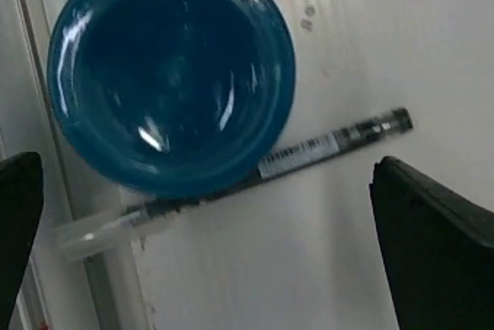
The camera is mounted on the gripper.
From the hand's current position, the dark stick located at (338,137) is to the right.
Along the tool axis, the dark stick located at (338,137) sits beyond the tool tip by 4 cm.
